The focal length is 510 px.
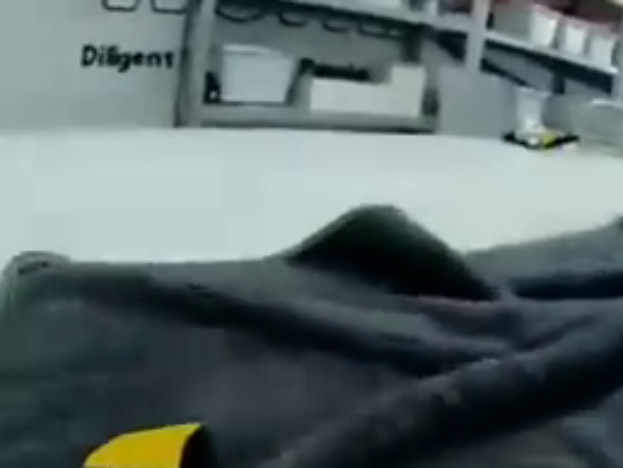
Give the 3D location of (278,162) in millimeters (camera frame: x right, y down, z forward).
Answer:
(-57, -114, 845)

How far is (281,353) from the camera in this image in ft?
0.886

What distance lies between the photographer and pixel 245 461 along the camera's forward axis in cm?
19.0

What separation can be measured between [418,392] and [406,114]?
9.328 feet

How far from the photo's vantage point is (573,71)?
3.894 metres

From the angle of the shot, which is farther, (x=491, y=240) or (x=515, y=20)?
(x=515, y=20)

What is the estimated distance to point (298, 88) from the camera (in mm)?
2845

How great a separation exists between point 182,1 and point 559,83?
3226mm

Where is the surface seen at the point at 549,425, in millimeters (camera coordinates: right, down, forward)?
(104, 92, 209)

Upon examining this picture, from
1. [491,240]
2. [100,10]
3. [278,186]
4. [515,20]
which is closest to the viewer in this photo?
[491,240]

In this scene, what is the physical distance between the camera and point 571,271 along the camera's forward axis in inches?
14.08

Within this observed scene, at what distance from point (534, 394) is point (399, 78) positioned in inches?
111.40

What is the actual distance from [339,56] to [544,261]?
2.927 metres

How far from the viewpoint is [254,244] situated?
448 mm

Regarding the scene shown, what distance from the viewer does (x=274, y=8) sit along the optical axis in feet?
9.273

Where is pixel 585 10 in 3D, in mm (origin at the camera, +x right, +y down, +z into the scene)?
(2335, -2057, 3814)

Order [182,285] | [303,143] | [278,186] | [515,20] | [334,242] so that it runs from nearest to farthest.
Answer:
[182,285]
[334,242]
[278,186]
[303,143]
[515,20]

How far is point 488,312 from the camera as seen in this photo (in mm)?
287

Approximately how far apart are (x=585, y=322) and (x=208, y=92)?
2.523m

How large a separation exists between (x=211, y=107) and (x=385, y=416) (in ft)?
7.715

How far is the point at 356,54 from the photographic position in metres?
3.152

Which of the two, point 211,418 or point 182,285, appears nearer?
point 211,418

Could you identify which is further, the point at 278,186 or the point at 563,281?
the point at 278,186
